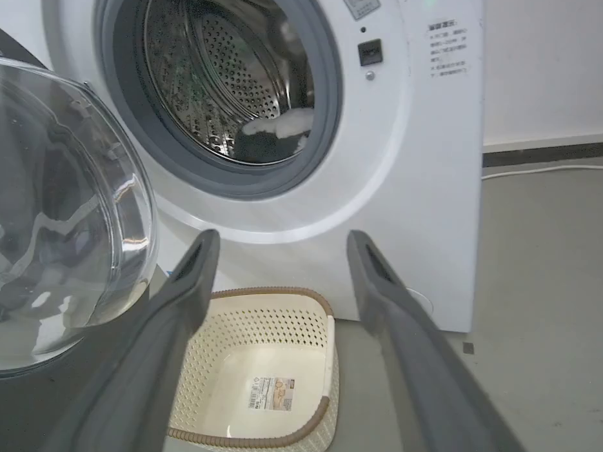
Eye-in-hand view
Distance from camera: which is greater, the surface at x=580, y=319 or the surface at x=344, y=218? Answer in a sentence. I'd go with the surface at x=580, y=319.
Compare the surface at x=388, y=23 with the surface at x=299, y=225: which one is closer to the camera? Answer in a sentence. The nearer one is the surface at x=388, y=23.
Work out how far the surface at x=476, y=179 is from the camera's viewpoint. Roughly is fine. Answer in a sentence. It's roughly 36 centimetres from the lens.
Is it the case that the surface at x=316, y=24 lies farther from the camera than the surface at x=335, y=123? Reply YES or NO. NO
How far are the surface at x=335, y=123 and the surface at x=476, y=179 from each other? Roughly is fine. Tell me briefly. Estimated: 17 centimetres.
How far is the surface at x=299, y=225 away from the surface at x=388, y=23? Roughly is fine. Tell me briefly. Around 29 centimetres, point to point.
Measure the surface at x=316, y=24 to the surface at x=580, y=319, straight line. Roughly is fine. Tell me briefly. Around 61 centimetres, point to point.
